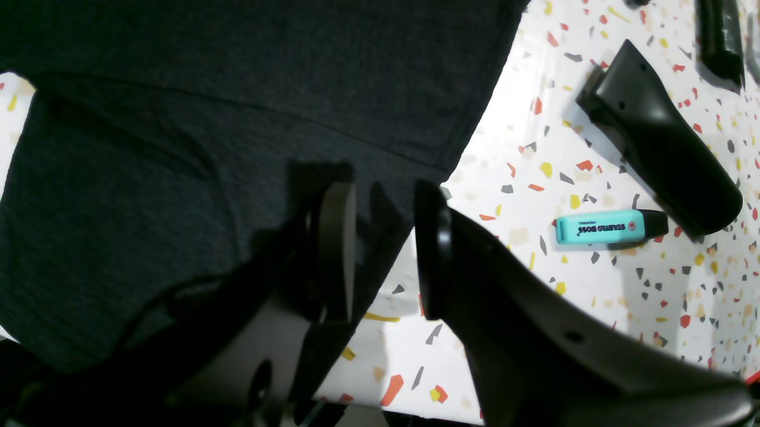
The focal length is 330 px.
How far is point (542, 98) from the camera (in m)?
0.25
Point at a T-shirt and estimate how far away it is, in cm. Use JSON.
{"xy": [217, 105], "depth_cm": 18.4}
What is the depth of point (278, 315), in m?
0.07
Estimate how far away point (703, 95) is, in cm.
31.1
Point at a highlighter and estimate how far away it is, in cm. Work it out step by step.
Pixel: (632, 224)
Edges: (610, 211), (613, 242)
Apparent size = sqrt((613 - 610)^2 + (242 - 211)^2) = 31 px
True size: about 2.4 cm
Distance = focal length * true size / apparent size = 330 * 2.4 / 31 = 25.5 cm
